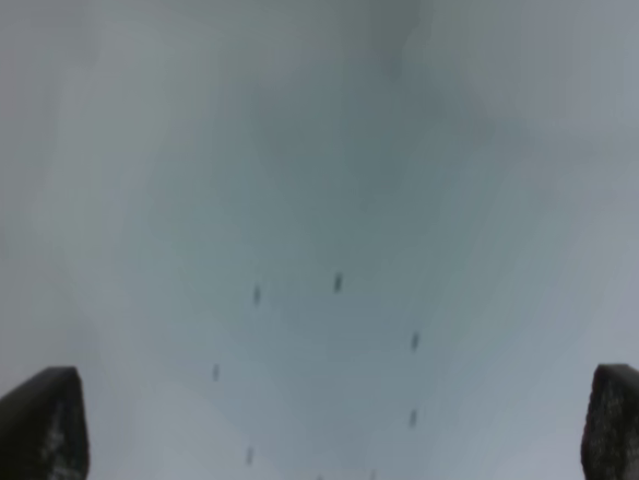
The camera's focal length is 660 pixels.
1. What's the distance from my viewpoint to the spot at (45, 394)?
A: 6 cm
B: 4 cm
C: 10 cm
C
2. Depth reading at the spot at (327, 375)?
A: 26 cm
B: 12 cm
A
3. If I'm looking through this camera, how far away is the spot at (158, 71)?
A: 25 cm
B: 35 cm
A
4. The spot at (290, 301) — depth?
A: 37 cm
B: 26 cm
B
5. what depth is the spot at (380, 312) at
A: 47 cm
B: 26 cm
B
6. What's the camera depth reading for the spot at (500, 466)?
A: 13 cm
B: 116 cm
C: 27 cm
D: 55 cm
C
